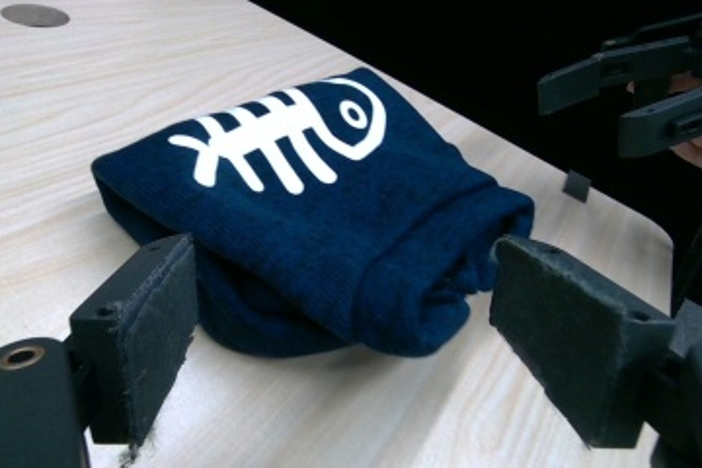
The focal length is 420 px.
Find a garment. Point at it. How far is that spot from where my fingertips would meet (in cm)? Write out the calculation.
Where the fingertips would meet: pixel (346, 258), depth ≈ 11.2 cm
Garment: pixel (338, 209), depth ≈ 20.8 cm
Forward = object depth - fingertip depth = 20.8 - 11.2 = 9.6 cm
Right of the fingertips ≈ 0.5 cm
Down from the fingertips ≈ -1.8 cm
Distance = √(forward² + right² + down²) = √(9.6² + 0.5² + (-1.8)²) = 9.8 cm
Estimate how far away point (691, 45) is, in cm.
25.1
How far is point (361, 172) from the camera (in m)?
0.223
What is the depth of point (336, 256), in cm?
16.3
